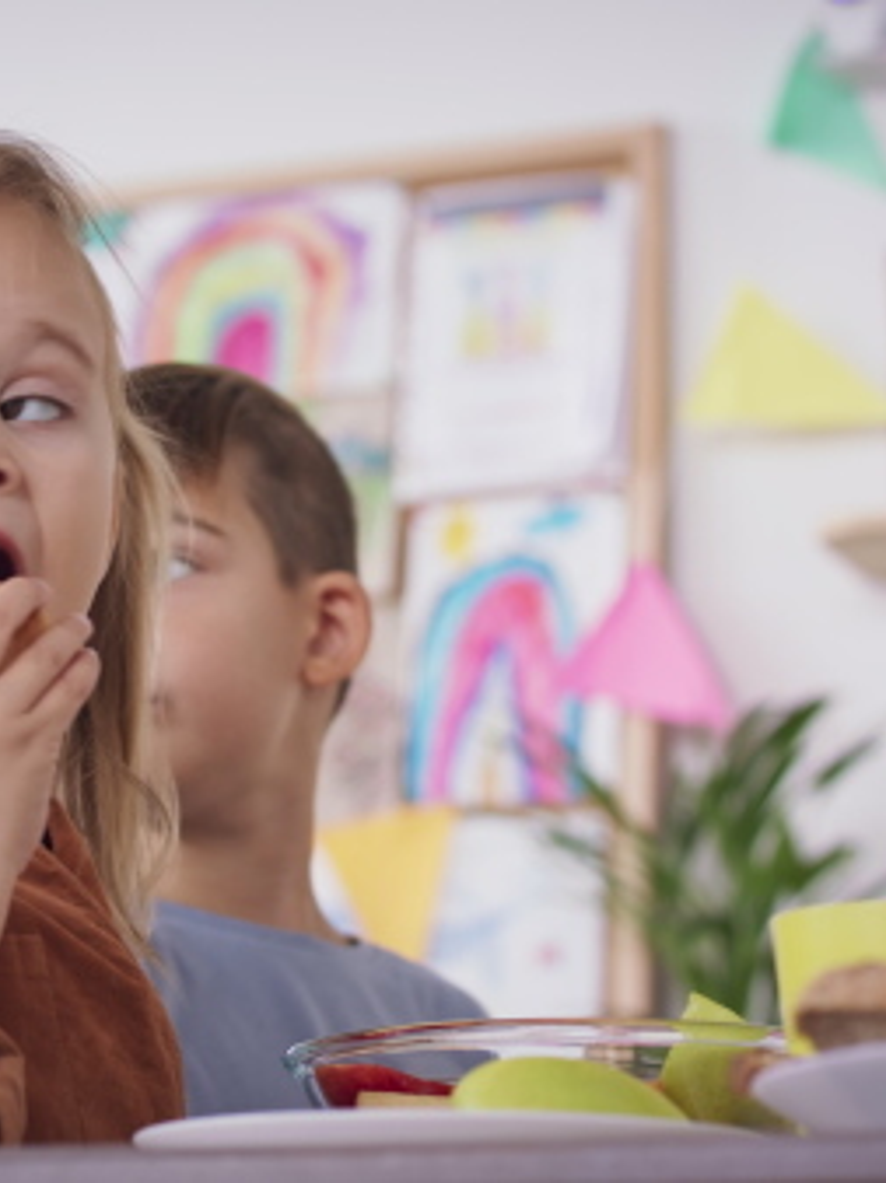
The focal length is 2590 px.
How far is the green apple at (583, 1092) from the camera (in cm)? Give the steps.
Opposite edges: (452, 1104), (686, 1116)
True size ≈ 6.1 cm
Size in pixels = √((686 - 452)² + (1116 - 1104)²) = 234 px
Distance = focal length × true size / size in pixels = 2590 × 6.1 / 234 = 67.5 cm
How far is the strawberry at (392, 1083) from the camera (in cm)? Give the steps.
Opposite edges: (318, 1085), (452, 1085)
True size ≈ 4.2 cm
Size in pixels = 452 - 318 = 134 px
Distance = focal length × true size / size in pixels = 2590 × 4.2 / 134 = 81.2 cm
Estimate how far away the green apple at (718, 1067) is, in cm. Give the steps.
Opposite edges: (700, 994), (701, 1121)
True size ≈ 4.0 cm
Size in pixels = √((701 - 700)² + (1121 - 994)²) = 127 px
Distance = focal length × true size / size in pixels = 2590 × 4.0 / 127 = 81.6 cm
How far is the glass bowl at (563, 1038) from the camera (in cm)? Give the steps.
Opposite edges: (289, 1072), (780, 1028)
True size ≈ 16.1 cm
Size in pixels = √((780 - 289)² + (1072 - 1028)²) = 493 px
Distance = focal length × true size / size in pixels = 2590 × 16.1 / 493 = 84.6 cm
